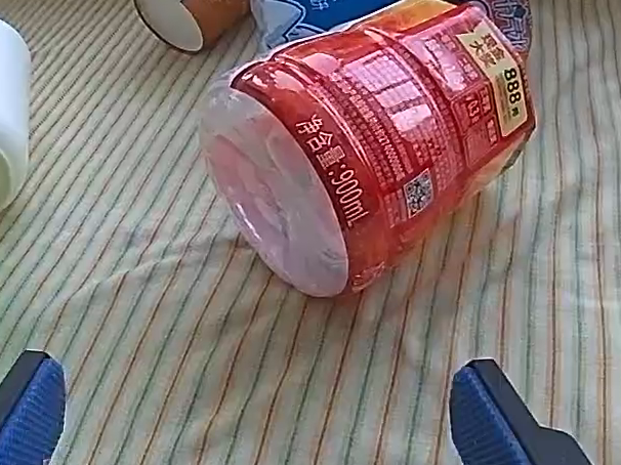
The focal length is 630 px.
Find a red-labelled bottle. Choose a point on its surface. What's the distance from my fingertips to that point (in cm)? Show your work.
Where the fingertips would meet: pixel (257, 375), depth ≈ 12.9 cm
Red-labelled bottle: pixel (353, 138), depth ≈ 17.2 cm
Ahead = object depth - fingertip depth = 17.2 - 12.9 = 4.3 cm
Right of the fingertips ≈ 2.7 cm
Down from the fingertips ≈ -5.4 cm
Straight-line distance = sqrt(ahead^2 + right^2 + down^2) = sqrt(4.3^2 + 2.7^2 + (-5.4)^2) = 7.4 cm
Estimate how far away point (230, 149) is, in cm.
20.8
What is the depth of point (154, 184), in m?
0.284
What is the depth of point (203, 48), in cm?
35.7
